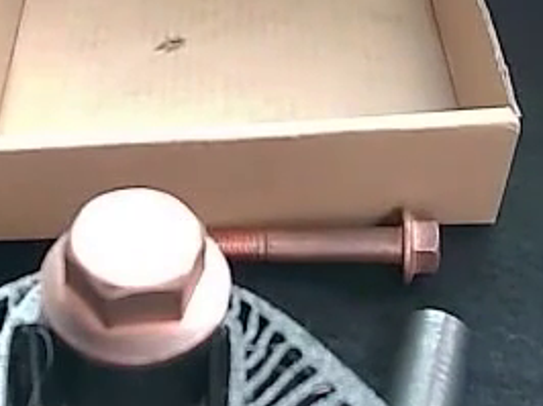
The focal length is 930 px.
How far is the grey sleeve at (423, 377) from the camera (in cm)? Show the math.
Actual size ≈ 1.6 cm
Endpoints: (394, 371), (462, 386)
Apparent size = √((462 − 394)² + (386 − 371)²) = 70 px
Depth = focal length × actual size ÷ apparent size = 930 × 1.6 ÷ 70 = 21.3 cm
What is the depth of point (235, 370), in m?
0.108
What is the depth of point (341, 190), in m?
0.246
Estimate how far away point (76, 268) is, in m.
0.110
